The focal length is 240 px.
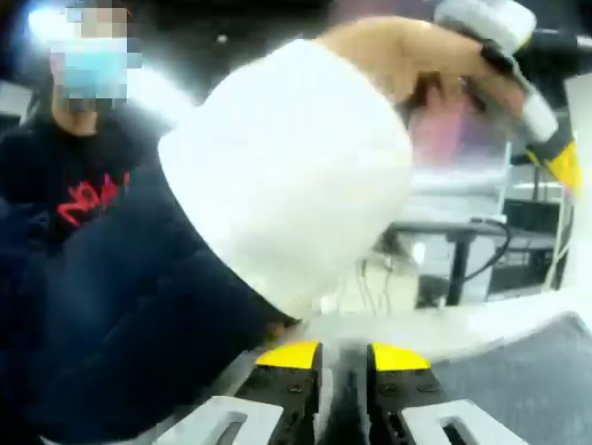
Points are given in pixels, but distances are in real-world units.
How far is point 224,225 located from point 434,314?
0.28 metres

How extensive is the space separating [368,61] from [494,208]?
0.737ft

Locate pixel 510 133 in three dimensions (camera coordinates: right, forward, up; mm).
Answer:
(154, 118, 70)

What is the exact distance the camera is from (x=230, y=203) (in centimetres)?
9.6

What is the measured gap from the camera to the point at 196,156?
3.83 inches

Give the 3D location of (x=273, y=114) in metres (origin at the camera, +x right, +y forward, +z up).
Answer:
(-0.010, 0.092, 0.043)

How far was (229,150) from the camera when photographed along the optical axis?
0.313 feet

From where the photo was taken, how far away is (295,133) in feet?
0.30

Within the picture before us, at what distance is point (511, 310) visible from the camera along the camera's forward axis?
0.23m

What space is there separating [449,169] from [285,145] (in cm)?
34.2

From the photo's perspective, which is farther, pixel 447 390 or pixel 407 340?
pixel 407 340

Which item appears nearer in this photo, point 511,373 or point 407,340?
point 511,373

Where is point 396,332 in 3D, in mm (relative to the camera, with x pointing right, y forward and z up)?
(101, 218, -115)

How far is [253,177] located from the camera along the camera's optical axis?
0.312 ft

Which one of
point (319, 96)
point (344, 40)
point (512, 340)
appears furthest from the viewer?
point (512, 340)

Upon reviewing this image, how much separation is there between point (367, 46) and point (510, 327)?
32.6cm

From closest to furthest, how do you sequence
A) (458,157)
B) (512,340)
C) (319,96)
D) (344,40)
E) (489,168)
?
(319,96)
(344,40)
(512,340)
(489,168)
(458,157)

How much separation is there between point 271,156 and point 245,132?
1.6cm

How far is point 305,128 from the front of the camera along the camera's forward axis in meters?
0.09

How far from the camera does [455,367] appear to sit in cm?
14.4

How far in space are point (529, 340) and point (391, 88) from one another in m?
0.29

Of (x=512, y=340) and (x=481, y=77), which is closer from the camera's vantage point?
(x=481, y=77)

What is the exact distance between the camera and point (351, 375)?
0.15 meters
